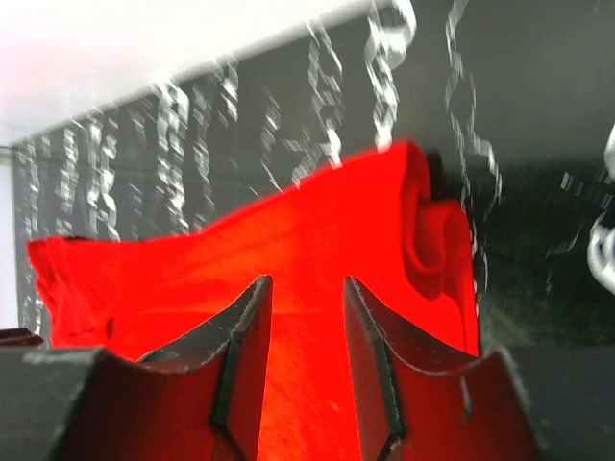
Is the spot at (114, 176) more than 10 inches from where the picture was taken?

yep

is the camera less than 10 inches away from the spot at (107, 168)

nope

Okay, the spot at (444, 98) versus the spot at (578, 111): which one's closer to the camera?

spot at (578, 111)

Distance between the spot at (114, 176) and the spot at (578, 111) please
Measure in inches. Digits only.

16.4

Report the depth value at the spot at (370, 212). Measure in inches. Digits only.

7.1

